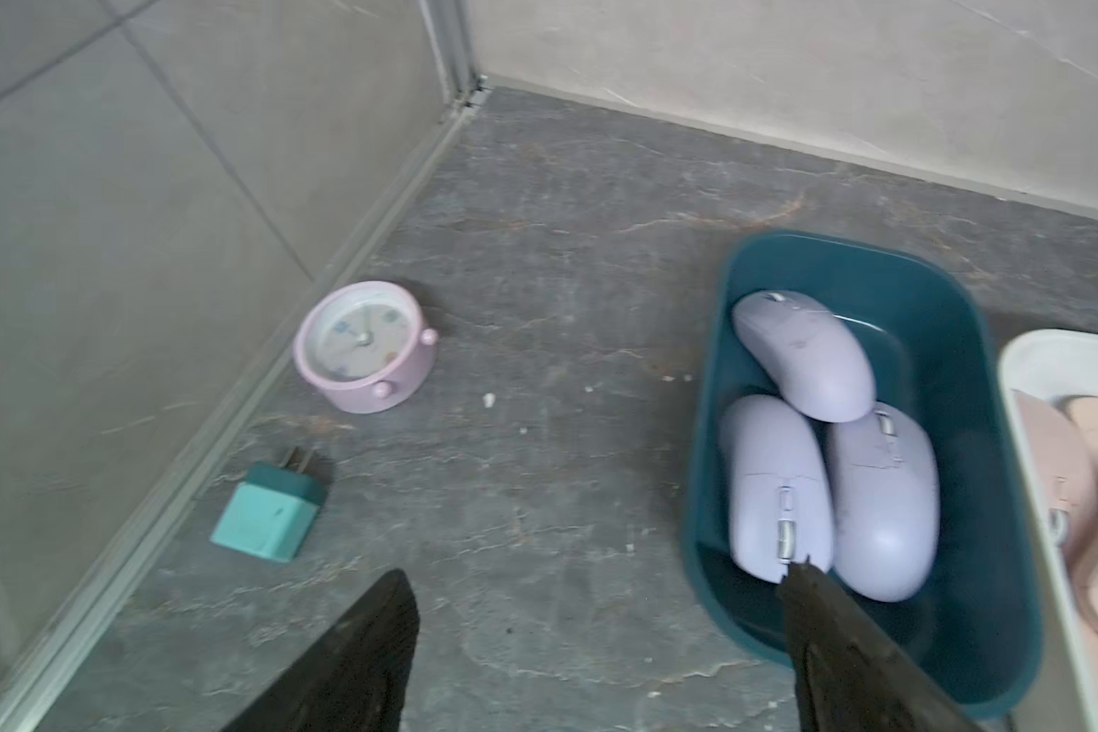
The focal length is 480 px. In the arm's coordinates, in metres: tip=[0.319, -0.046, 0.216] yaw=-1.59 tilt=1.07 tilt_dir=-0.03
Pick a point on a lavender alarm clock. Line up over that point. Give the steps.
Lavender alarm clock: at (367, 340)
Spot straight below the gripper: (595, 655)
Gap right in the image: about -0.163 m
Gap up in the image: about 0.178 m
Image right, in the arm's axes = (cos(yaw), sin(yaw)) = (cos(-1.59), sin(-1.59)) = (-0.019, -1.000)
Image up, in the arm's axes = (-sin(yaw), cos(yaw)) = (1.000, -0.019)
Move = gap right * image right + gap up * image up = -0.163 * (-0.019, -1.000) + 0.178 * (1.000, -0.019) = (0.181, 0.160) m
Target = tip + move = (0.319, -0.046) + (0.181, 0.160) = (0.500, 0.114) m
Distance to move = sqrt(0.181^2 + 0.160^2) = 0.242 m
Lined up already (within 0.02 m)? 0.242 >= 0.02, so no
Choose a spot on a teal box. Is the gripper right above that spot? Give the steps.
Teal box: at (263, 526)
Spot straight below the gripper: (595, 655)
Gap right in the image: about -0.195 m
Gap up in the image: about 0.059 m
Image right, in the arm's axes = (cos(yaw), sin(yaw)) = (cos(-1.59), sin(-1.59)) = (-0.019, -1.000)
Image up, in the arm's axes = (-sin(yaw), cos(yaw)) = (1.000, -0.019)
Move = gap right * image right + gap up * image up = -0.195 * (-0.019, -1.000) + 0.059 * (1.000, -0.019) = (0.063, 0.194) m
Target = tip + move = (0.319, -0.046) + (0.063, 0.194) = (0.382, 0.148) m
Distance to move = sqrt(0.063^2 + 0.194^2) = 0.204 m
Lined up (within 0.02 m)? 0.204 >= 0.02, so no
